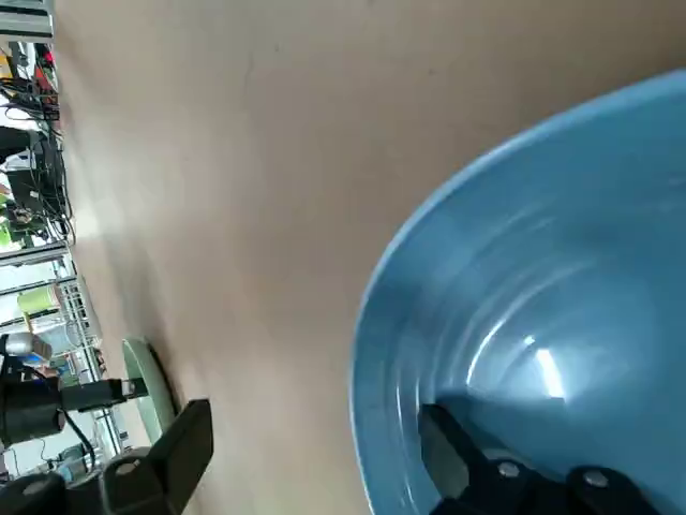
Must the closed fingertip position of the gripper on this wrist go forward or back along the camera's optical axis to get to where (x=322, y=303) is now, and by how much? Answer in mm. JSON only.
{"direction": "forward", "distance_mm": 35}

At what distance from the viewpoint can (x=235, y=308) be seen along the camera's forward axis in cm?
28.3

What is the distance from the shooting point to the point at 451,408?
0.439ft

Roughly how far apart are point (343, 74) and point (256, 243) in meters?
0.114

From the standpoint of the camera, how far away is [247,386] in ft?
0.988

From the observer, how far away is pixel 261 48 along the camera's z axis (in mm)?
181

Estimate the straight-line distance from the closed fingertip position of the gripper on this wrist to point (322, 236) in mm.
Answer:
68

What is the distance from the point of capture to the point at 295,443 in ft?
0.836

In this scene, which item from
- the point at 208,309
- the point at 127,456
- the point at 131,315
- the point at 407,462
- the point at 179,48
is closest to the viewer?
the point at 127,456

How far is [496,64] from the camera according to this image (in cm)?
10.0

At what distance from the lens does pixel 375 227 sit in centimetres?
14.9

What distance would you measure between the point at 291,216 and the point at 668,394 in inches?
5.94

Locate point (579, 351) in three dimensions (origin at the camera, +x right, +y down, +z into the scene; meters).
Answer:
(0.058, 0.023, 0.103)

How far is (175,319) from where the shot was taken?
43.4 cm

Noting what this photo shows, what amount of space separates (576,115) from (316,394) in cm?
18.0

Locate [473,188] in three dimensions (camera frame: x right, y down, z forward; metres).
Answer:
(0.030, -0.017, 0.098)

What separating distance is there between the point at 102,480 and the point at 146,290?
1.536ft

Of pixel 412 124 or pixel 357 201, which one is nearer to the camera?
pixel 412 124

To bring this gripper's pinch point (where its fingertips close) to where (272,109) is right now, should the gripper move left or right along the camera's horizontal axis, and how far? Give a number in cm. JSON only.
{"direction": "left", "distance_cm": 2.4}

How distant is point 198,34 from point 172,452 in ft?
0.706

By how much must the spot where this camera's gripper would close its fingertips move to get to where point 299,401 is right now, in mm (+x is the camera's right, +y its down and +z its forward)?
(-17, 27, 81)

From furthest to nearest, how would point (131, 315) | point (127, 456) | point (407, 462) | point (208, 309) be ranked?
point (131, 315) > point (208, 309) > point (407, 462) > point (127, 456)

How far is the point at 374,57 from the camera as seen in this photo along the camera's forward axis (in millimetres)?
131

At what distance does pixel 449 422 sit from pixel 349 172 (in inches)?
3.58

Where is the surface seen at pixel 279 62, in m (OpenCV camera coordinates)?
(-0.027, -0.082, 0.173)

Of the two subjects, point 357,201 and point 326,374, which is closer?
point 357,201
